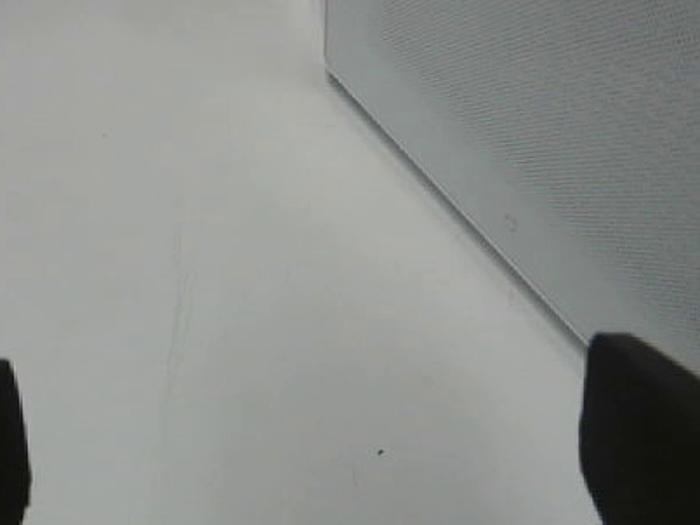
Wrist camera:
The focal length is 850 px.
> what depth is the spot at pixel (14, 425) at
11.8 cm.
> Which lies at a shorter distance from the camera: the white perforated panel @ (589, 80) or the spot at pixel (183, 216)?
The white perforated panel @ (589, 80).
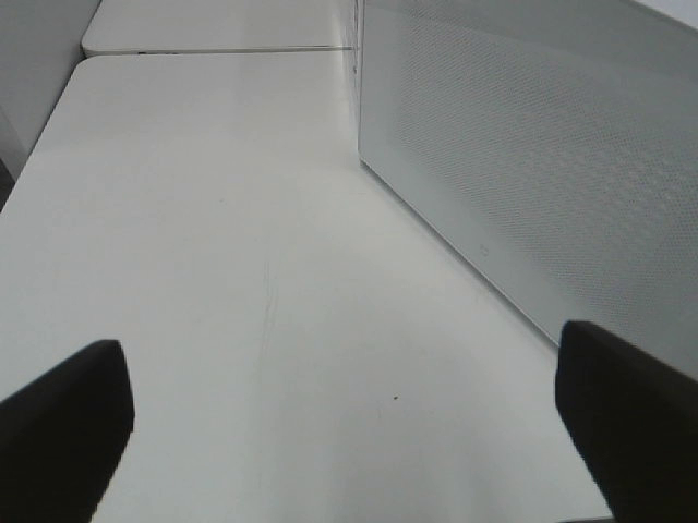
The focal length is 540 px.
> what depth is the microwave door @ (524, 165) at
34.5 cm.
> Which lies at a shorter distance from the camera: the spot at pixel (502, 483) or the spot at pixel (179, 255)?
The spot at pixel (502, 483).
